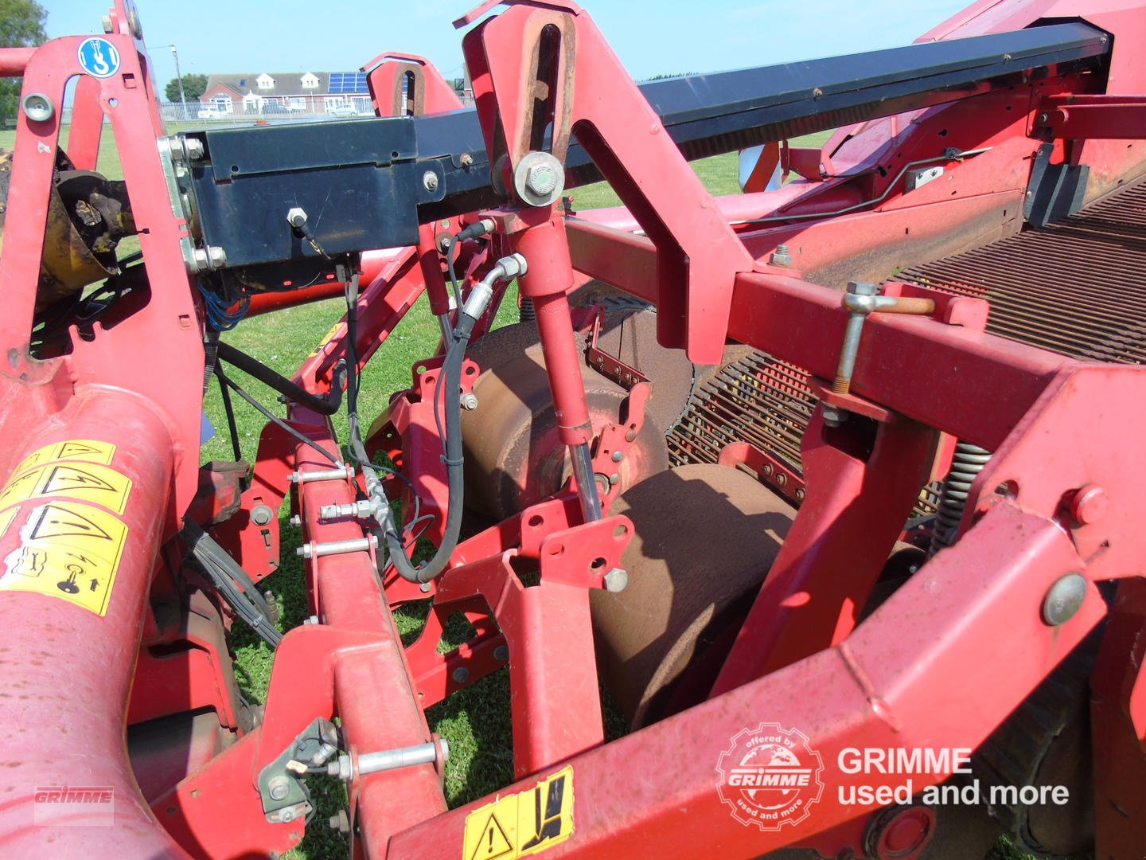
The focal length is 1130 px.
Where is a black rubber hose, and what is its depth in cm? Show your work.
Pixel: (452, 473)
Opposite edges: (422, 580), (470, 321)
Size in the image = sqrt((470 - 422)^2 + (580 - 321)^2) = 263 px
True size: about 36.4 cm
Distance from the camera = focal length * true size / size in the image = 1130 * 36.4 / 263 = 156.4 cm
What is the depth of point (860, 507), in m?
1.360
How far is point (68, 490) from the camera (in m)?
1.227
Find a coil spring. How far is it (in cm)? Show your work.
Pixel: (957, 493)
Opposite edges: (934, 554), (973, 445)
Size in the image = sqrt((973 - 934)^2 + (554 - 445)^2) = 116 px
True size: about 14.4 cm
Distance from the camera = focal length * true size / size in the image = 1130 * 14.4 / 116 = 140.3 cm
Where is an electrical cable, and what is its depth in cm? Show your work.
Pixel: (864, 202)
Opposite edges: (729, 224), (992, 147)
Size in the image = sqrt((992 - 729)^2 + (224 - 147)^2) = 274 px
True size: about 56.2 cm
Distance from the camera = focal length * true size / size in the image = 1130 * 56.2 / 274 = 231.8 cm
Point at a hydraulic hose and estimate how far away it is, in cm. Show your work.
Pixel: (450, 432)
Opposite edges: (398, 572), (499, 260)
Size in the image = sqrt((499 - 398)^2 + (572 - 260)^2) = 328 px
True size: about 45.1 cm
Distance from the camera = focal length * true size / size in the image = 1130 * 45.1 / 328 = 155.4 cm
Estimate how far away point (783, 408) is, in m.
2.250
